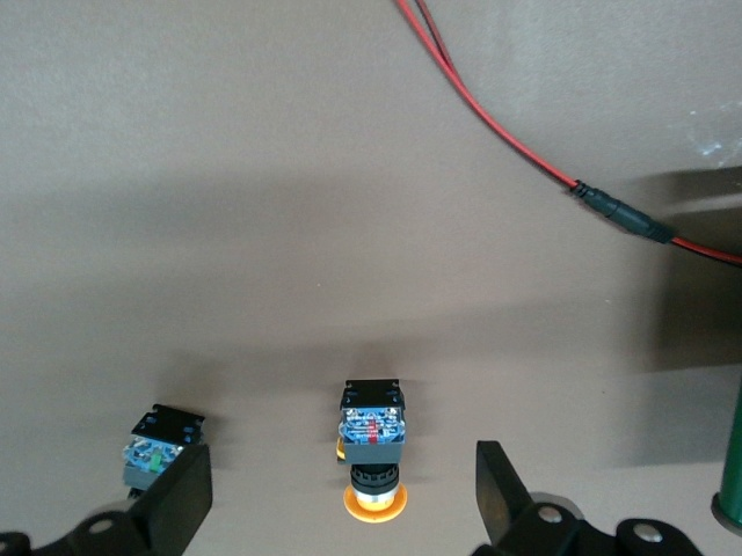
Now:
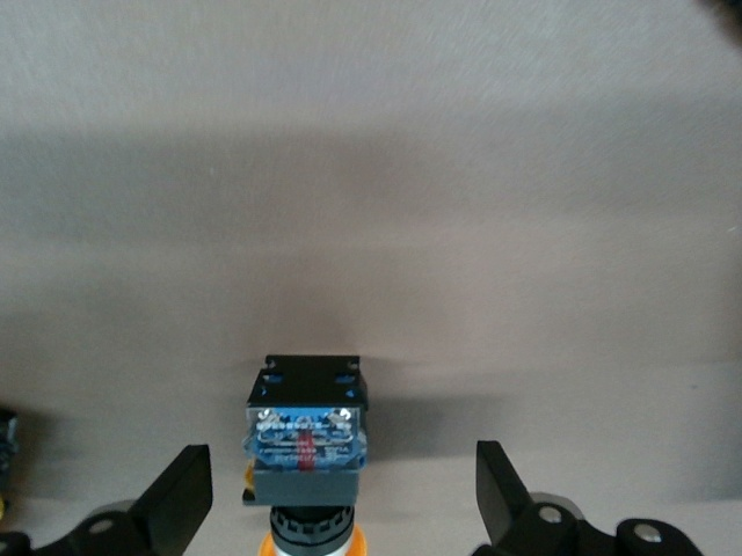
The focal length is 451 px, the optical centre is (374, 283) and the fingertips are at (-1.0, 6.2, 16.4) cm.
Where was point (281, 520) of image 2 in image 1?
[358, 473]
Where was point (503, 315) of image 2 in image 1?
[480, 353]
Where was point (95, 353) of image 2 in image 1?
[251, 382]
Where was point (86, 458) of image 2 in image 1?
[241, 443]
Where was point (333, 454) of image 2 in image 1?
[387, 433]
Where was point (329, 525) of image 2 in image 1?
[385, 475]
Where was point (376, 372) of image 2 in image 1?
[408, 387]
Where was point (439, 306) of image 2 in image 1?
[442, 349]
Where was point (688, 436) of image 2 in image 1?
[605, 424]
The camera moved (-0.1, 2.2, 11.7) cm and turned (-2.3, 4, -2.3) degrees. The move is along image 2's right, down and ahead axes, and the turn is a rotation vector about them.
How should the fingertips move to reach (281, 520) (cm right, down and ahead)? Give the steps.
Match in image 1: (358, 473)
Lens distortion: small
Without the rotation = (358, 473) rotated by (2.3, -4, 2.3) degrees = (320, 452)
Parallax in y = 452 − 520 = -68 px
Pixels from centre = 452 − 283 = 169 px
Depth = (focal length × move down − pixels from centre × move ahead) ÷ parallax = (451 × 2.2 − 169 × 11.7) ÷ (-68) = (992.2 − 1977.3) ÷ (-68) = -985.1 ÷ (-68) = 14.5 cm
Right of the camera = (x − centre x) × depth ÷ focal length = (281 − 374) × 14.5 ÷ 451 = -3.0 cm
Down from the camera = (y − centre y) × depth ÷ focal length = (520 − 283) × 14.5 ÷ 451 = 7.6 cm
From the fingertips = (right, down, depth) − fingertips = (-3.0, 7.6, 14.5) − (-1.0, 6.2, 16.4) = (-2.0, 1.4, -1.9) cm
Would the fingertips close on that exact spot? maybe
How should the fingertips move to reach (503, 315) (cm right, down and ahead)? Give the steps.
Match in image 1: (480, 353)
Lens distortion: small
Without the rotation = (480, 353) rotated by (2.3, -4, 2.3) degrees = (444, 337)
Parallax in x = 444 − 503 = -59 px
Pixels from centre = 444 − 374 = 70 px
Depth = (focal length × move right − pixels from centre × move ahead) ÷ parallax = (451 × (-0.1) − 70 × 11.7) ÷ (-59) = (-45.1 − 819) ÷ (-59) = -864.1 ÷ (-59) = 14.6 cm
Right of the camera = (x − centre x) × depth ÷ focal length = (503 − 374) × 14.6 ÷ 451 = 4.2 cm
Down from the camera = (y − centre y) × depth ÷ focal length = (315 − 283) × 14.6 ÷ 451 = 1.0 cm
From the fingertips = (right, down, depth) − fingertips = (4.2, 1.0, 14.6) − (-1.0, 6.2, 16.4) = (5.2, -5.2, -1.8) cm
Would the fingertips close on that exact spot? no
